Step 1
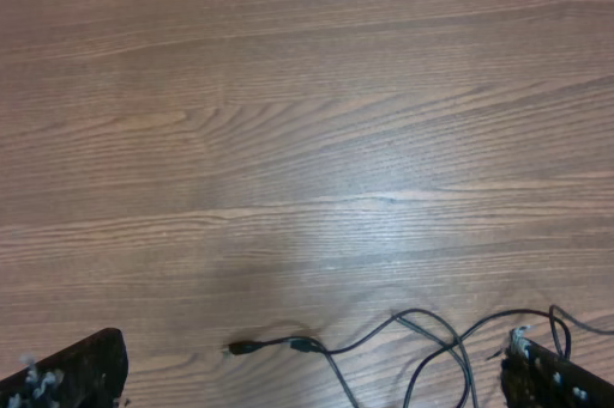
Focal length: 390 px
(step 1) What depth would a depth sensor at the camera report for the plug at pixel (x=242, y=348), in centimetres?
43.8
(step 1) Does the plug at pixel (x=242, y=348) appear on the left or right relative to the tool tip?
left
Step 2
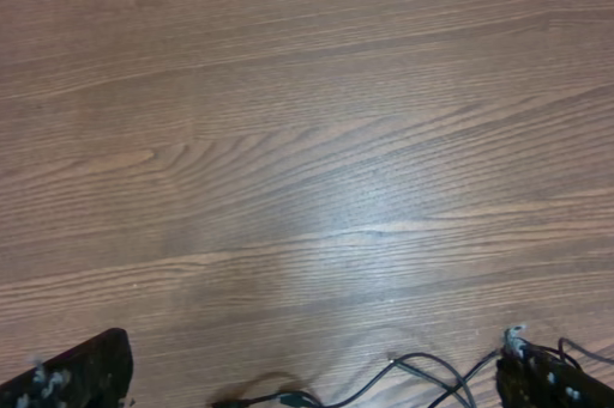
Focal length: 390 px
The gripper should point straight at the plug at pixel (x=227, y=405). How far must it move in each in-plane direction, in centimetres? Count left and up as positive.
+9.6, -28.0
